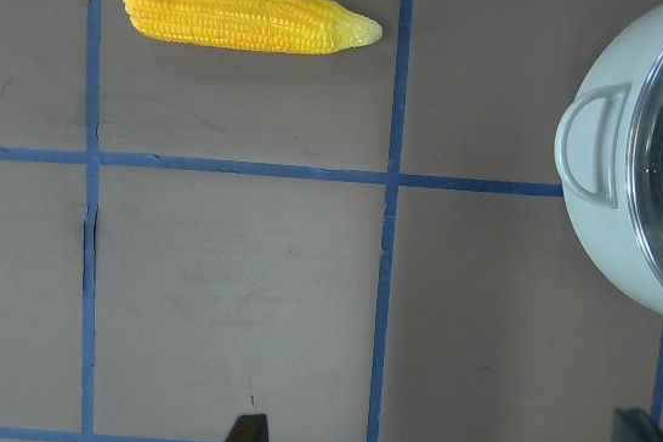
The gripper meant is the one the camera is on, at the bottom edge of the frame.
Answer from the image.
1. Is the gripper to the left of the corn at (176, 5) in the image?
no
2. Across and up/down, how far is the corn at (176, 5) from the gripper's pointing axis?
left 0.16 m; up 0.18 m
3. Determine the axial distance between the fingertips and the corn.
0.25 m
